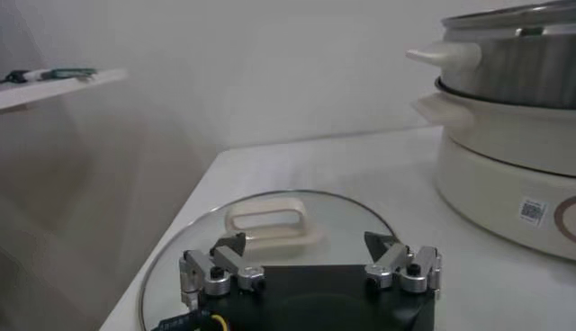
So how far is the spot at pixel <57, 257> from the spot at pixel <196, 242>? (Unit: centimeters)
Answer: Somewhere around 72.3 cm.
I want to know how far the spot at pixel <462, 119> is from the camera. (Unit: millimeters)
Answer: The depth is 298 mm.
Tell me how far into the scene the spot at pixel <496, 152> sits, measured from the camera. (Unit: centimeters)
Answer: About 28.4 cm.
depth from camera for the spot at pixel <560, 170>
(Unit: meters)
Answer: I'd say 0.246 m.
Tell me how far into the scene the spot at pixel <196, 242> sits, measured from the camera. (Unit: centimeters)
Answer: The camera is 38.0 cm from the spot at pixel <196, 242>.
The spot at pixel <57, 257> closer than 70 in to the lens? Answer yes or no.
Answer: yes
